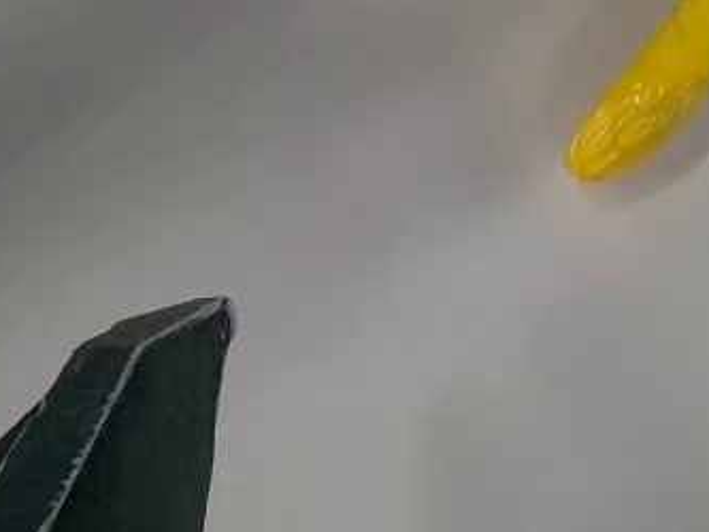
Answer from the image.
Q: Can you tell how far pixel 601,84 is from the camera? Use millimetres. No need to be exact. Reply in plain English.
A: Seen from the camera, pixel 601,84 lies at a depth of 185 mm.
Q: Along the viewing direction, how far away is pixel 130,386? Use millimetres. No need to be exact. Reply in plain English.
A: The depth of pixel 130,386 is 74 mm.
Q: Is the camera more than 90 mm away from pixel 365,228? Yes or no?
A: yes
Q: What depth does the camera see pixel 322,11 at? Use millimetres. No need to be exact. Reply in plain English.
A: From where the picture was taken, pixel 322,11 is about 185 mm away.
Q: In this picture, how far from the camera is pixel 499,267? Use millimetres. No need to be exact. Reply in plain English.
A: Pixel 499,267 appears at a camera distance of 174 mm.
